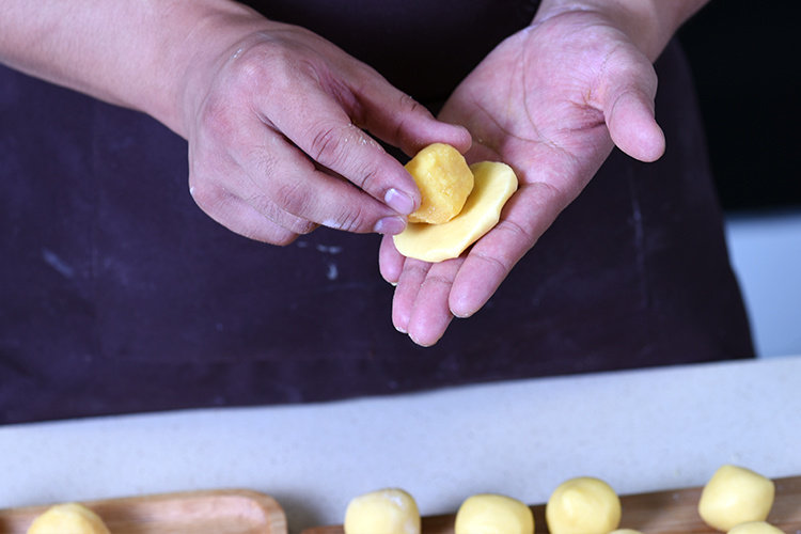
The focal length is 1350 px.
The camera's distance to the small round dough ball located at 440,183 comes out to 588 millimetres.
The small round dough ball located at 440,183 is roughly 35 millimetres across.
